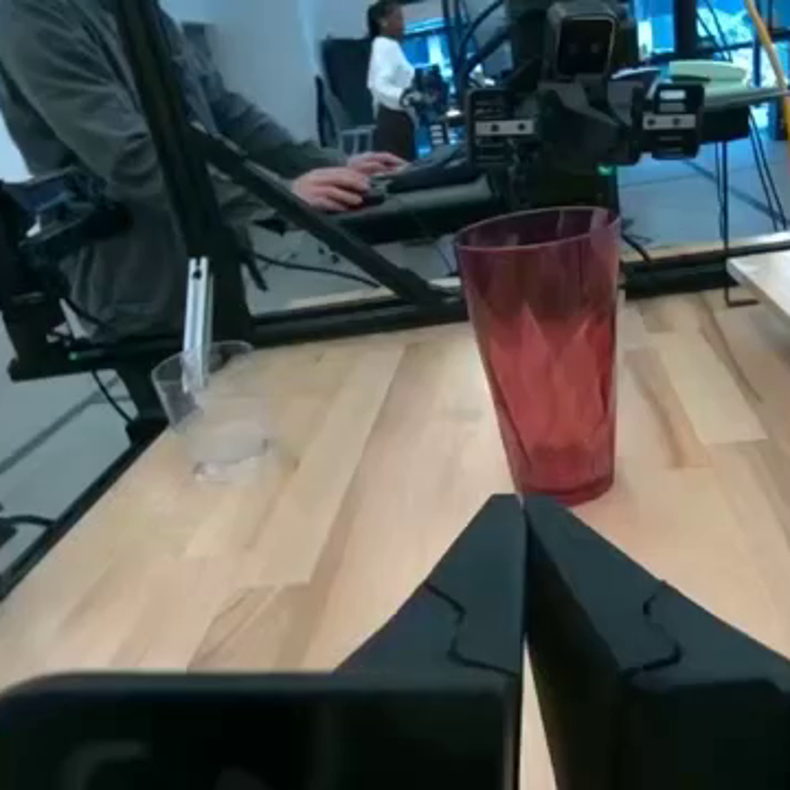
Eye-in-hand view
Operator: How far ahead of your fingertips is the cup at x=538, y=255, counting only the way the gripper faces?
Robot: The forward distance from the fingertips along the gripper's axis to the cup at x=538, y=255 is 0.252 m.
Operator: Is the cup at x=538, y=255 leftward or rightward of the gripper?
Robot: Compared with the jaws, the cup at x=538, y=255 is off to the right.
